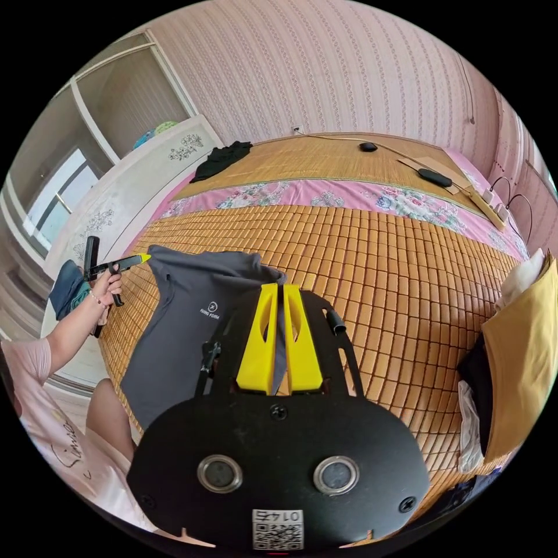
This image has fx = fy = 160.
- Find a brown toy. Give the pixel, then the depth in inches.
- I can't answer that: there isn't a brown toy in the photo.
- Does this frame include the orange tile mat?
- Yes.
